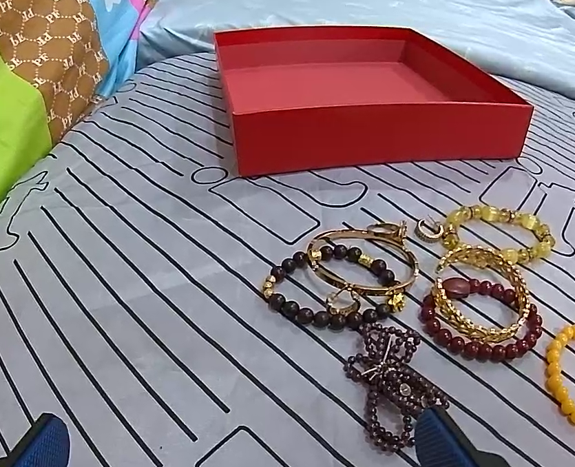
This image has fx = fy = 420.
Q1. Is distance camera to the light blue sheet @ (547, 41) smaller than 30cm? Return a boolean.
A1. false

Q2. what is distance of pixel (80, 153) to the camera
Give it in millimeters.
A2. 325mm

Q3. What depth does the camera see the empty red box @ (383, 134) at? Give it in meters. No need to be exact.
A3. 0.29m

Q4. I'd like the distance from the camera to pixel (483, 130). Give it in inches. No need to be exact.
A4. 12in

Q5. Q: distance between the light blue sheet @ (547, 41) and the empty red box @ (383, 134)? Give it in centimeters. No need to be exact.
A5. 58cm

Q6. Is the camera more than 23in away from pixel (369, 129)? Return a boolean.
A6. false

